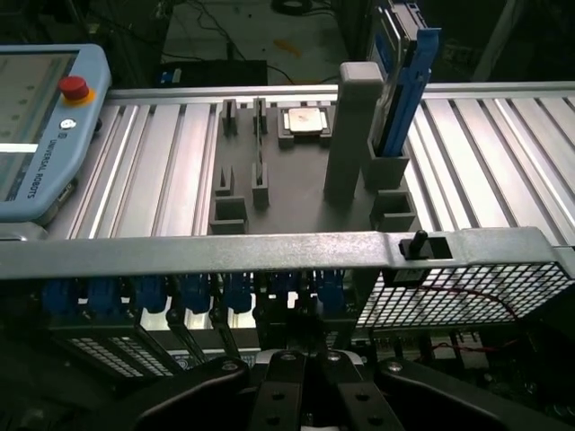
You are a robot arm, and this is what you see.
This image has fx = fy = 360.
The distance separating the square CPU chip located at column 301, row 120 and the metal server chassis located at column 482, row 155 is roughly 21.6 centimeters.
